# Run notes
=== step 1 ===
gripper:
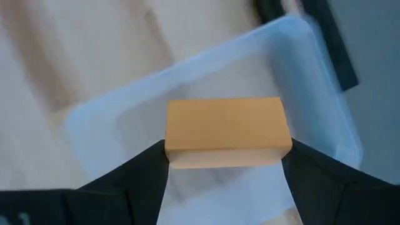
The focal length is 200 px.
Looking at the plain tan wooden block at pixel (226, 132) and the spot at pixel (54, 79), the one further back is the spot at pixel (54, 79).
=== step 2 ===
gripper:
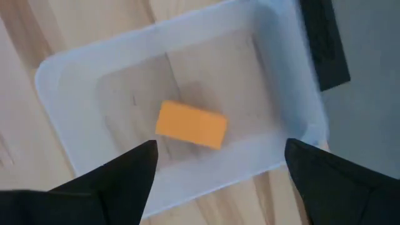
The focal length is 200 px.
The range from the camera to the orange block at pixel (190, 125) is 18.1 centimetres.
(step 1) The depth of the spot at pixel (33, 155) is 19.1 centimetres.
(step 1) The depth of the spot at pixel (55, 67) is 18.7 centimetres.
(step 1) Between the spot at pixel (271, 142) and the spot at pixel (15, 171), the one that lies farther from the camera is the spot at pixel (15, 171).
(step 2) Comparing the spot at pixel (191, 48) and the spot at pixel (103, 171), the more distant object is the spot at pixel (191, 48).
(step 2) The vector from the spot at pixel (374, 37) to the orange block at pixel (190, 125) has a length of 122.6 centimetres.
